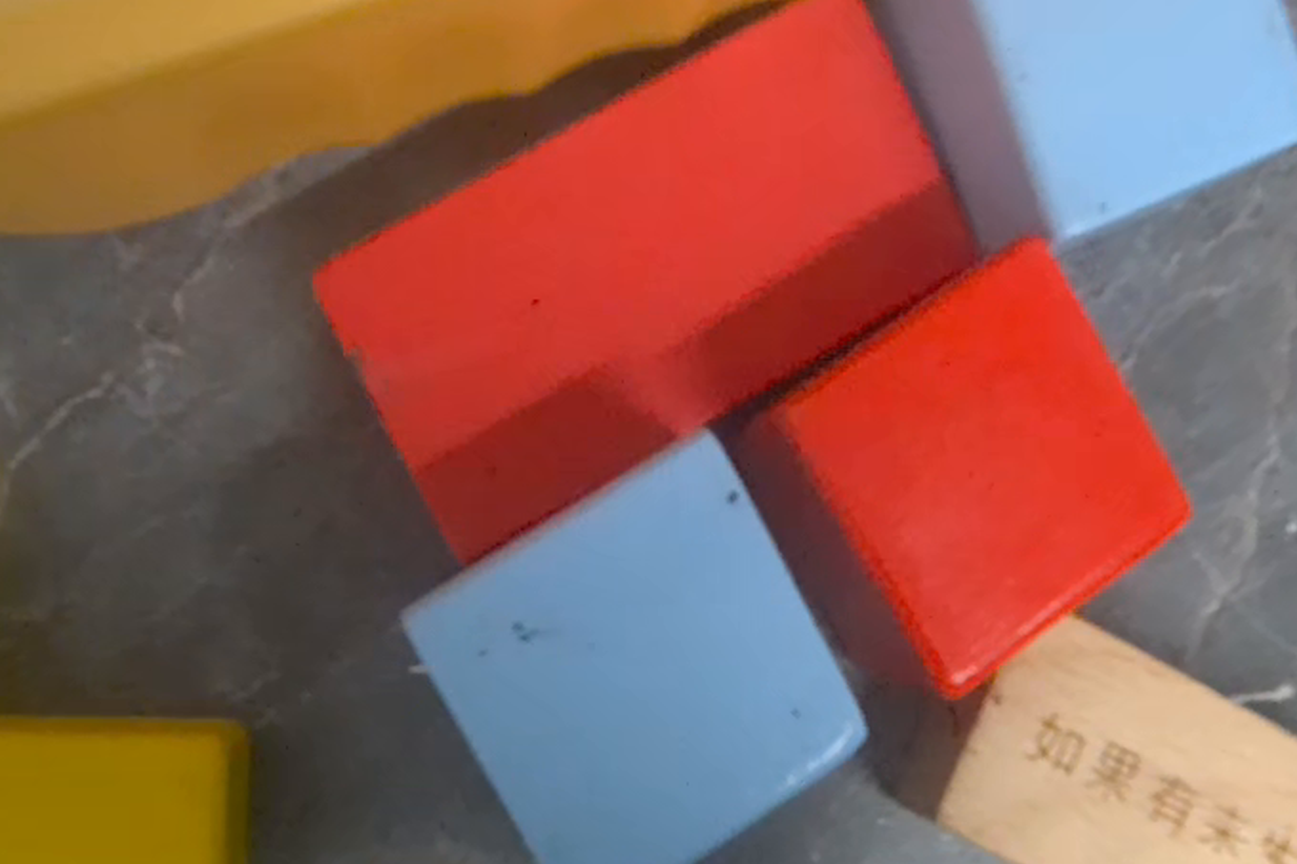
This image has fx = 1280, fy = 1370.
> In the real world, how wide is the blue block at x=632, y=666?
1.2 inches
